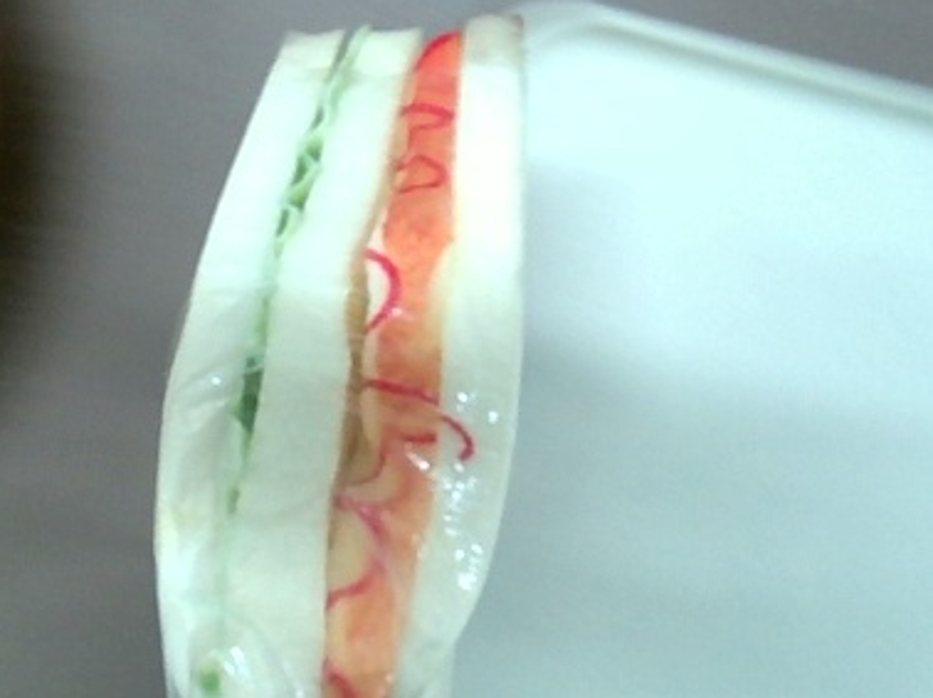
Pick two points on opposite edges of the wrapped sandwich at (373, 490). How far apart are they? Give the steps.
Physical size ≈ 4.8 cm
Edges: (158, 474), (505, 500)
Apparent size = √((505 - 158)² + (500 - 474)²) = 348 px
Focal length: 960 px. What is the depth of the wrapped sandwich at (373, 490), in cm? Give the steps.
Depth = focal length × physical size / apparent size = 960 × 4.8 / 348 = 13.2 cm
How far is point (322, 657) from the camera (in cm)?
12.0
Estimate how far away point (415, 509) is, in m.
0.131
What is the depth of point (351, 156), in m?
0.159
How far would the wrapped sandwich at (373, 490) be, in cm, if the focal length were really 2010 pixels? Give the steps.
Depth = focal length × physical size / apparent size = 2010 × 4.8 / 348 = 27.7 cm
